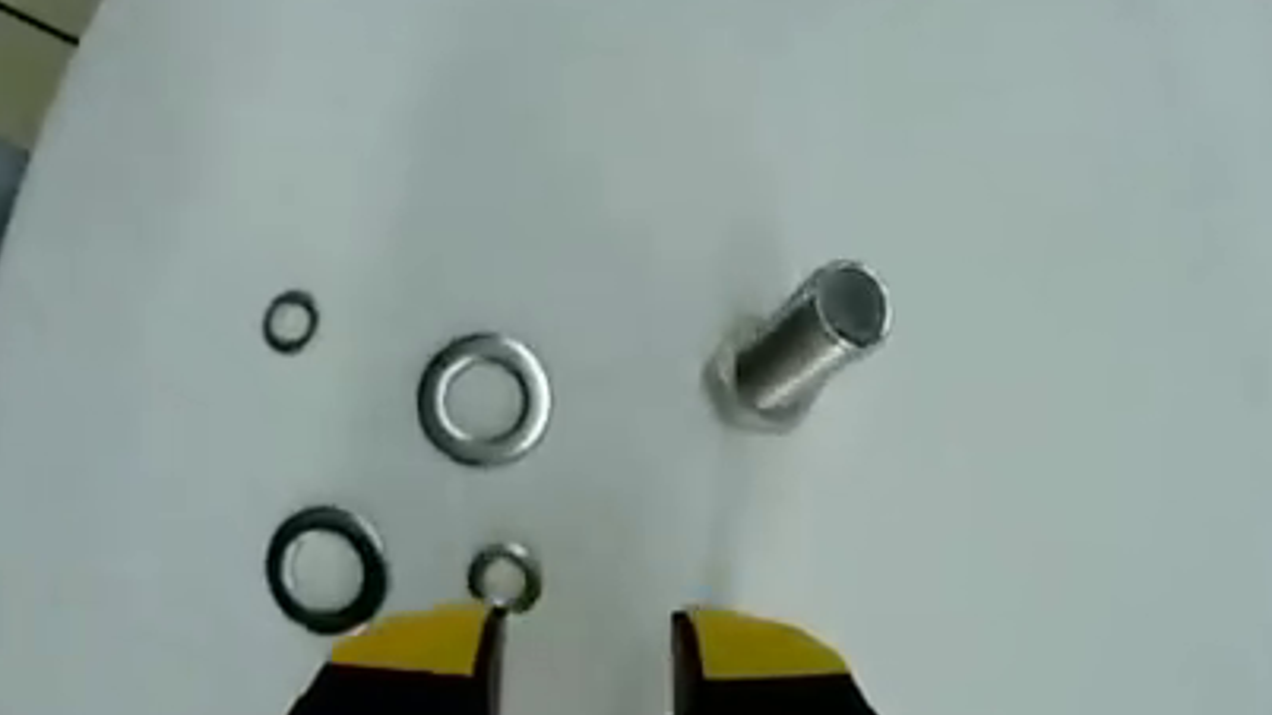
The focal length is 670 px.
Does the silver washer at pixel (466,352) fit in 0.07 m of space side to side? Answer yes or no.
Yes.
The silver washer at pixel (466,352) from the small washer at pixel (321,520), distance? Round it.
Around 0.06 m.
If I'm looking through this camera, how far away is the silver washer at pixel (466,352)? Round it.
Around 0.18 m.
